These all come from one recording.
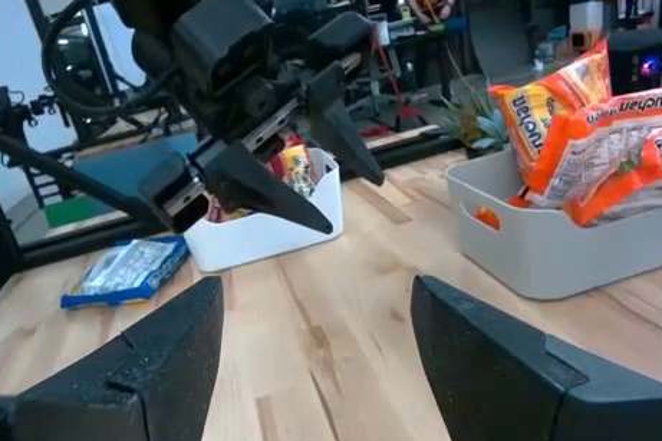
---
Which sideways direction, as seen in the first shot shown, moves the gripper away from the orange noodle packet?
left
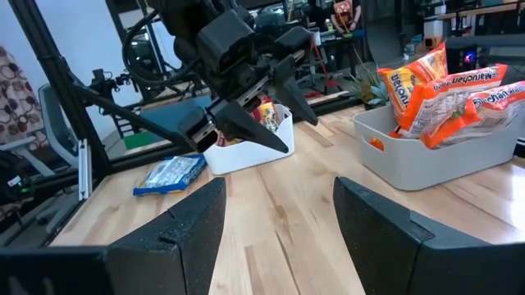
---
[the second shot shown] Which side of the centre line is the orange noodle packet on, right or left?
right
